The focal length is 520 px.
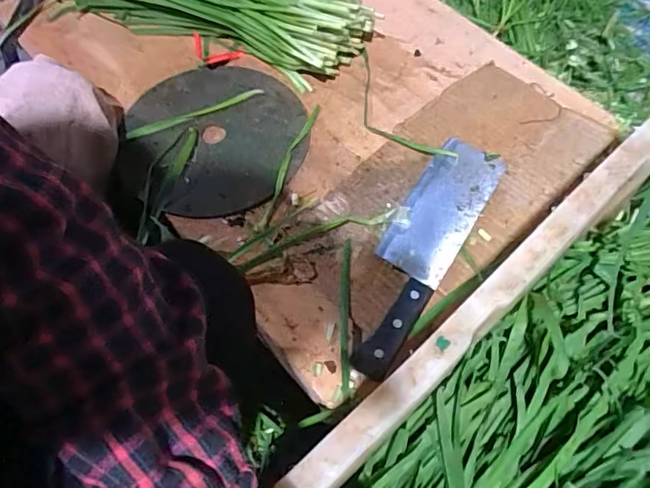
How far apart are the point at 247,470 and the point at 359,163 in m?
0.356

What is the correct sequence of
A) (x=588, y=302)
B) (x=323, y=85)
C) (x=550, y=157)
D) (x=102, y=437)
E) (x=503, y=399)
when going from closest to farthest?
(x=102, y=437), (x=503, y=399), (x=588, y=302), (x=550, y=157), (x=323, y=85)

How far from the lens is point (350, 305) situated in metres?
0.474

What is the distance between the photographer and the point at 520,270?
382 millimetres

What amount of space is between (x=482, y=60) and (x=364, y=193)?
239mm

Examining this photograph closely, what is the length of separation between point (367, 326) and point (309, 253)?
91mm

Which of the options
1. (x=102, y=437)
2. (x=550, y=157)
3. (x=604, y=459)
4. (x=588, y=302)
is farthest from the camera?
(x=550, y=157)

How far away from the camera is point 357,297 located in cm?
47.5

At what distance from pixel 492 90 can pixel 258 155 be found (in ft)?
0.912

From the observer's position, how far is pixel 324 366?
0.452 m

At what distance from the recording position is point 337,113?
59.2cm

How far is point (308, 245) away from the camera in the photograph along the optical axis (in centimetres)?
50.3

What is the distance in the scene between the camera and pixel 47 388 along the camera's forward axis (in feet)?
0.814

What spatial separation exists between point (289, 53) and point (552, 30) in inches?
19.18

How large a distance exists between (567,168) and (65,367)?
498 millimetres

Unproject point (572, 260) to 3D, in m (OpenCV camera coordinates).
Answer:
(0.237, 0.016, 0.492)

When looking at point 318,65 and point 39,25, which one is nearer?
point 318,65

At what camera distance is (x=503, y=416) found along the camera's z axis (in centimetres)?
42.3

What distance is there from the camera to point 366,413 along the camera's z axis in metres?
0.336

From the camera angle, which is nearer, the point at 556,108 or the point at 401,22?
the point at 556,108

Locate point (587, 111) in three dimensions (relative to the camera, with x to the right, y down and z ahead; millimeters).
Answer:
(294, -148, 576)

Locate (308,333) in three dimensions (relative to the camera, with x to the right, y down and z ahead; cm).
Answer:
(-1.5, 8.0, 46.7)

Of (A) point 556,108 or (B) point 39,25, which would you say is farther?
(B) point 39,25
